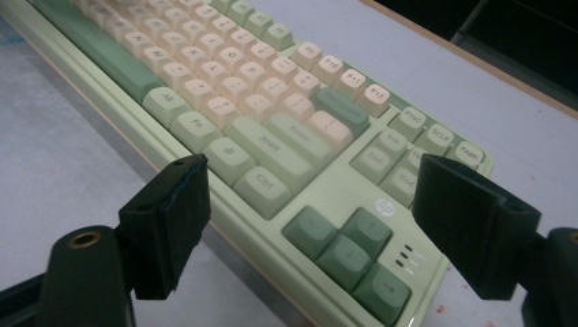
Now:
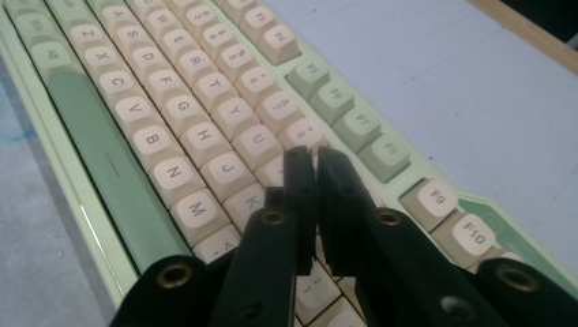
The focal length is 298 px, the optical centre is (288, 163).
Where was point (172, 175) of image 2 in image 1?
[138, 38]
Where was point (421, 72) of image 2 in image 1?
[312, 23]
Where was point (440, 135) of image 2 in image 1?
[326, 54]
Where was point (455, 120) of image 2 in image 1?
[337, 47]
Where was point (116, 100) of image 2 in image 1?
[89, 5]
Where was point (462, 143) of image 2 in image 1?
[342, 58]
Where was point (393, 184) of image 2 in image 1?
[286, 51]
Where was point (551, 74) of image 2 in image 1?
[401, 28]
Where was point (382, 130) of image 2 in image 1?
[276, 23]
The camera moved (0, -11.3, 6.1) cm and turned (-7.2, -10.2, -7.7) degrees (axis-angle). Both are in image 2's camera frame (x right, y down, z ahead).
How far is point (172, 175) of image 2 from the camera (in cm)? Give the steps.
Match in image 1: (138, 38)
Lens distortion: small
Corrected for the turn = (138, 38) rotated by (7.2, 10.2, 7.7) degrees = (212, -14)
Disparity in y = -14 - 175 = -189 px
Pixels from centre = -14 - 163 = -177 px
Depth = (focal length * move down - pixels from centre * move ahead) / disparity = (298 * (-11.3) - (-177) * 6.1) / (-189) = (-3367.4 - (-1079.7)) / (-189) = -2287.7 / (-189) = 12.1 cm
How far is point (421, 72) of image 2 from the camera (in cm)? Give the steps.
Match in image 1: (312, 23)
Lens distortion: small
Corrected for the turn = (312, 23) rotated by (7.2, 10.2, 7.7) degrees = (394, -24)
Disparity in y = -24 - 72 = -96 px
Pixels from centre = -24 - 163 = -187 px
Depth = (focal length * move down - pixels from centre * move ahead) / disparity = (298 * (-11.3) - (-187) * 6.1) / (-96) = (-3367.4 - (-1140.7)) / (-96) = -2226.7 / (-96) = 23.2 cm
